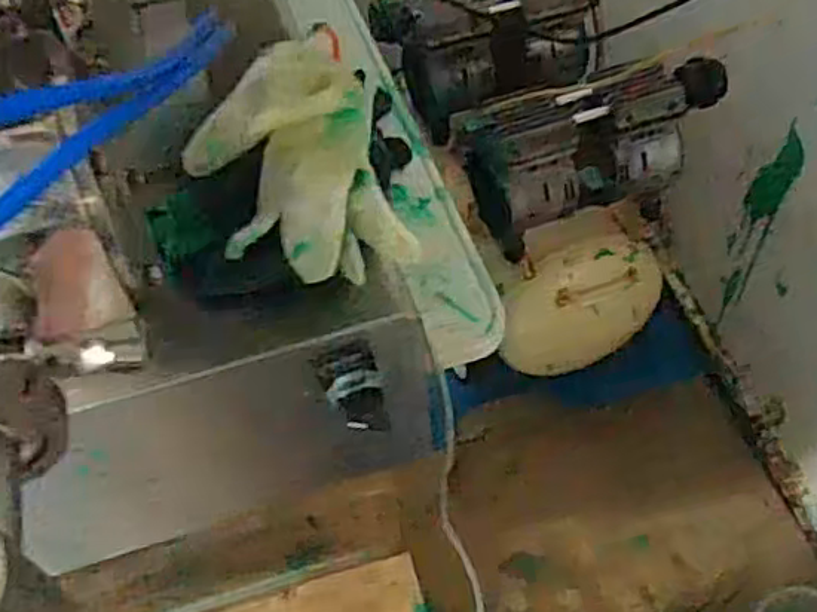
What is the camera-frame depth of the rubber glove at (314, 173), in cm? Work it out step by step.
Edges: (259, 56), (360, 285)
Physical size across the line of sight ≈ 12.3 cm
Size in the image = √((360 - 259)² + (285 - 56)²) = 250 px
Focal length ≈ 860 px
Distance from the camera = focal length · physical size / size in the image = 860 · 12.3 / 250 = 42.3 cm
